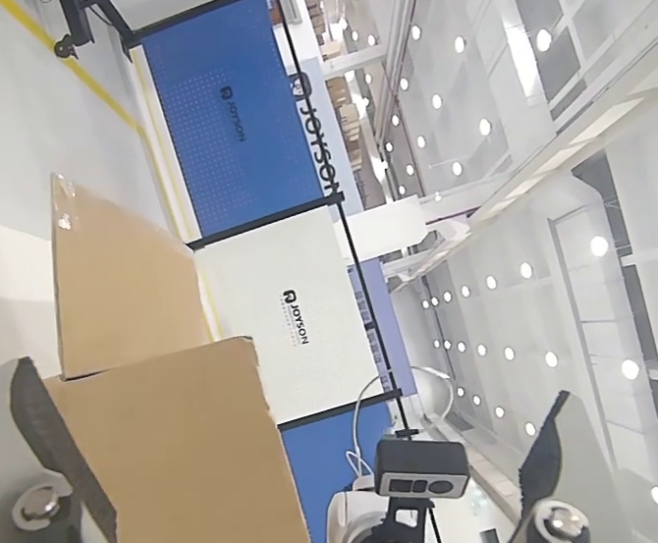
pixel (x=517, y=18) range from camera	550cm
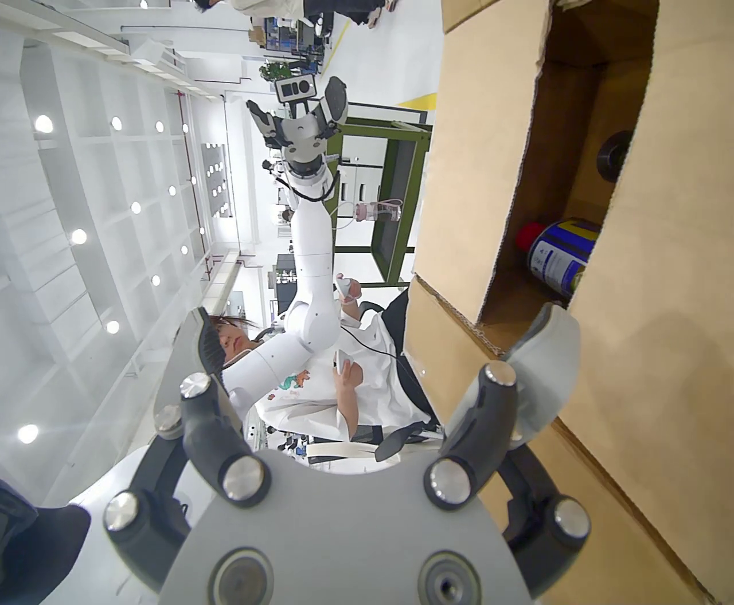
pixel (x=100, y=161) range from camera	436cm
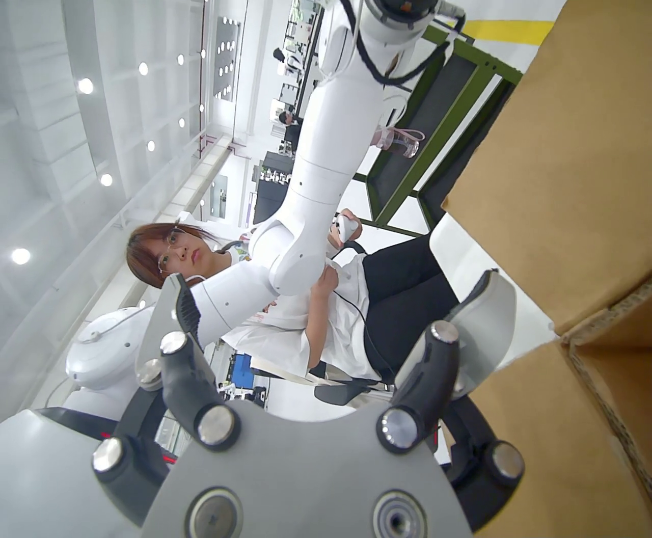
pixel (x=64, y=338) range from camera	390cm
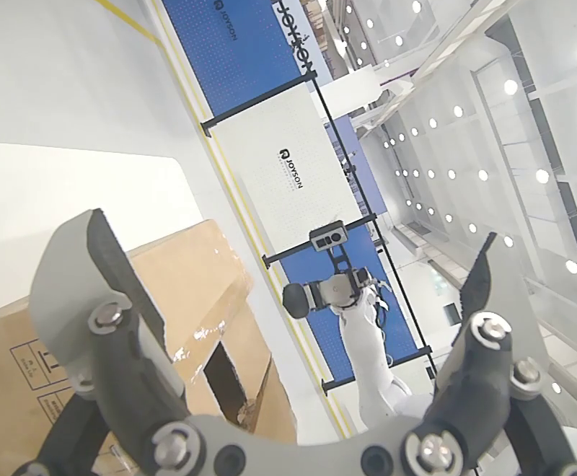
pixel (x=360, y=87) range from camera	567cm
